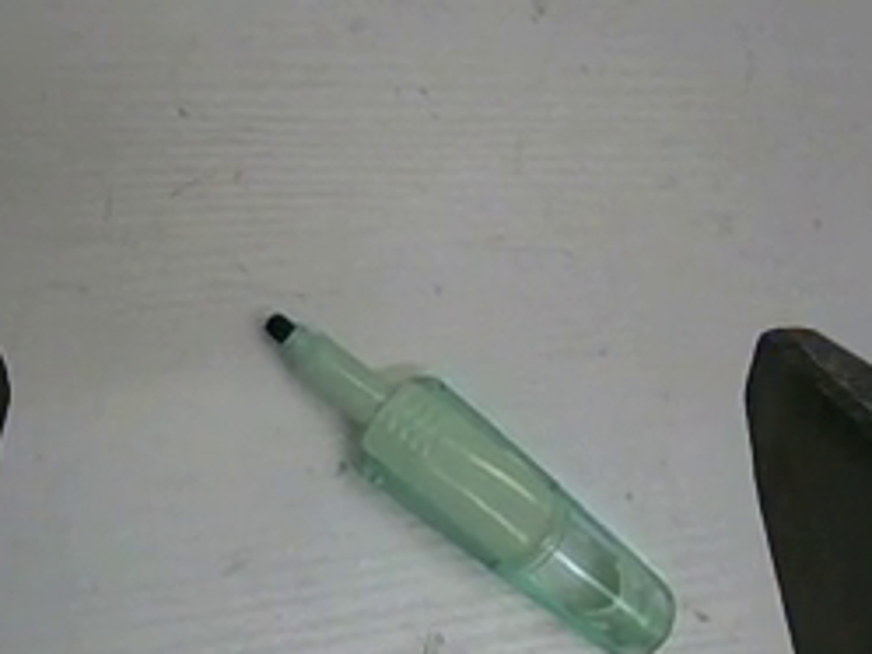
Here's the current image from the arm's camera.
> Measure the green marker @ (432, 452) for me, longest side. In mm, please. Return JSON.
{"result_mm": 115}
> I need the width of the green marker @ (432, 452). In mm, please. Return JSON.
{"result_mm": 25}
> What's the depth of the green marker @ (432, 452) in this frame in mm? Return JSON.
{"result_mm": 302}
